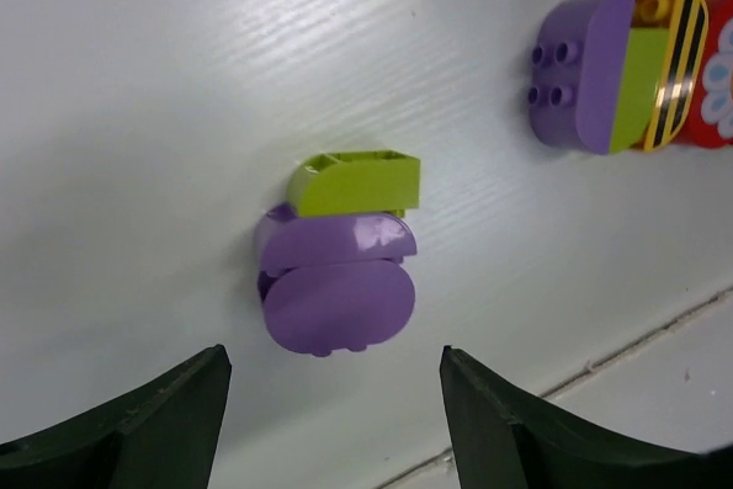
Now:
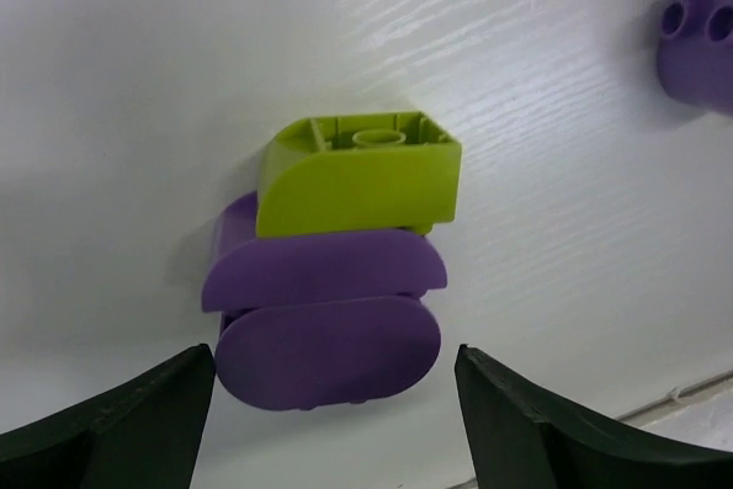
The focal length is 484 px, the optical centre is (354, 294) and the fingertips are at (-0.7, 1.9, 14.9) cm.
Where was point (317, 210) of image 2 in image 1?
[336, 198]
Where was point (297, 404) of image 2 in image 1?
[318, 348]
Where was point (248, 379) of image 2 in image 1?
[287, 323]
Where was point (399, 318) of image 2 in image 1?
[387, 276]
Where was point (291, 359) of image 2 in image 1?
[317, 306]
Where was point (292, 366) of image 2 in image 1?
[318, 312]
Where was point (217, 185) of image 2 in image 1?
[259, 199]
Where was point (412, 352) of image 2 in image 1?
[397, 302]
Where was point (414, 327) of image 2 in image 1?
[397, 282]
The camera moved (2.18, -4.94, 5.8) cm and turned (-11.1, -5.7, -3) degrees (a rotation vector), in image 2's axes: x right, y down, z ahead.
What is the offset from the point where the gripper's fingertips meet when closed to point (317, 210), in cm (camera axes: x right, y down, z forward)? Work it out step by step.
Match in image 1: (336, 198)
Lens distortion: small
With the camera's turn undone = (336, 198) rotated by (11.1, 5.7, 3) degrees = (393, 95)
Shift in y = 95 − 210 = -115 px
Pixels from centre = 95 − 294 = -199 px
Depth = (focal length × move down − pixels from centre × move ahead) ÷ shift = (484 × (-4.94) − (-199) × 5.8) ÷ (-115) = (-2390.96 − (-1154.2)) ÷ (-115) = -1236.76 ÷ (-115) = 10.8 cm
Right of the camera = (x − centre x) × depth ÷ focal length = (317 − 354) × 10.8 ÷ 484 = -0.8 cm
Down from the camera = (y − centre y) × depth ÷ focal length = (210 − 294) × 10.8 ÷ 484 = -1.9 cm
From the fingertips = (right, down, depth) − fingertips = (-0.8, -1.9, 10.8) − (-0.7, 1.9, 14.9) = (-0.1, -3.8, -4.1) cm
Between the fingers? no
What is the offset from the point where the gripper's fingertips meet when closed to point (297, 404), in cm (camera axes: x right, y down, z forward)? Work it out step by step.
Match in image 1: (318, 348)
Lens distortion: small
With the camera's turn undone = (318, 348) rotated by (11.1, 5.7, 3) degrees = (366, 253)
Shift in y = 253 − 404 = -151 px
Pixels from centre = 253 − 294 = -41 px
Depth = (focal length × move down − pixels from centre × move ahead) ÷ shift = (484 × (-4.94) − (-41) × 5.8) ÷ (-151) = (-2390.96 − (-237.8)) ÷ (-151) = -2153.16 ÷ (-151) = 14.3 cm
Right of the camera = (x − centre x) × depth ÷ focal length = (297 − 354) × 14.3 ÷ 484 = -1.7 cm
Down from the camera = (y − centre y) × depth ÷ focal length = (404 − 294) × 14.3 ÷ 484 = 3.2 cm
From the fingertips = (right, down, depth) − fingertips = (-1.7, 3.2, 14.3) − (-0.7, 1.9, 14.9) = (-1.0, 1.3, -0.6) cm
Between the fingers? yes
